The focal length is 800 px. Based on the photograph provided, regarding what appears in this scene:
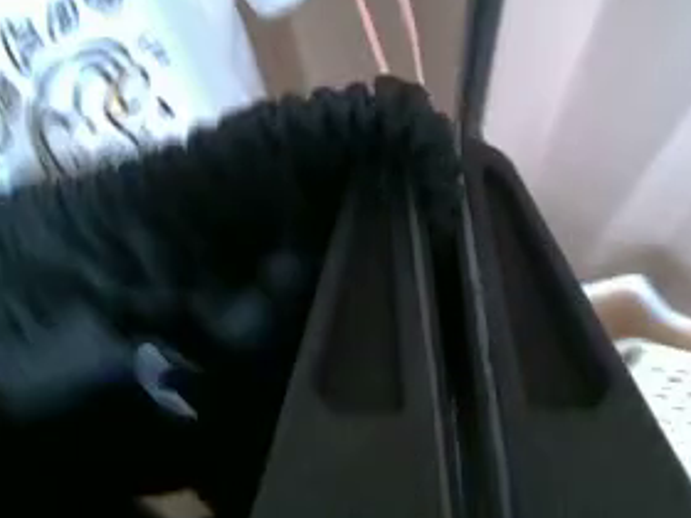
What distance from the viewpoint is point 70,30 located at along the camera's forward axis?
1.908 feet

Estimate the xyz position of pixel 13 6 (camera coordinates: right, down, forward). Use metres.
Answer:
(-0.220, -0.169, 0.531)

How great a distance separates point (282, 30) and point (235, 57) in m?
0.20

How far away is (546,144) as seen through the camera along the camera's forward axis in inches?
40.33

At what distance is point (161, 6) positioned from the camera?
0.61 m

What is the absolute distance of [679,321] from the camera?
130.9 cm

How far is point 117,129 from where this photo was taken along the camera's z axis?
2.295 ft

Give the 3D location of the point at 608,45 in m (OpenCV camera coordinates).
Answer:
(0.274, -0.220, 0.804)

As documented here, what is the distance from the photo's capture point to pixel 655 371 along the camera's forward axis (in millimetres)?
1063

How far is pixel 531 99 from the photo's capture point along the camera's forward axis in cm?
93.2

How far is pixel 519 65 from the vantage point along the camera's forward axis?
86.8cm

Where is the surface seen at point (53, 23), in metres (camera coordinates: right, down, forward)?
(-0.206, -0.168, 0.565)

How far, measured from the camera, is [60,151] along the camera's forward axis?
65.9cm
